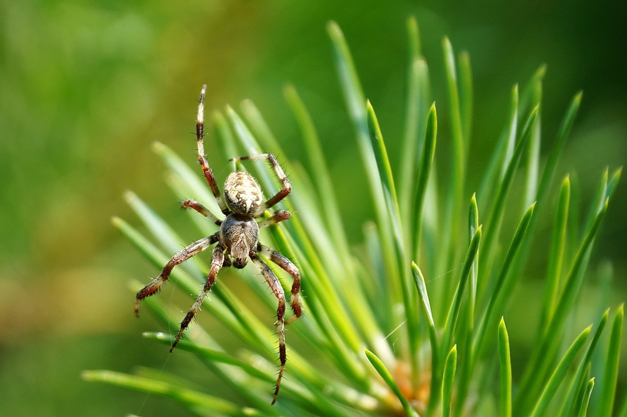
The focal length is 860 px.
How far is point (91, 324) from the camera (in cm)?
7.6
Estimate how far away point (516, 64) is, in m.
0.079
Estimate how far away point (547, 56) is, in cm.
7.8
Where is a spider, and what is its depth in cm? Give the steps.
Location: (235, 237)
Edges: (205, 84), (273, 403)
Size in the image = sqrt((273 - 205)**2 + (403 - 84)**2) = 326 px
Physical size ~ 2.5 cm
Distance from the camera = focal length * physical size / size in the image = 860 * 2.5 / 326 = 6.6 cm
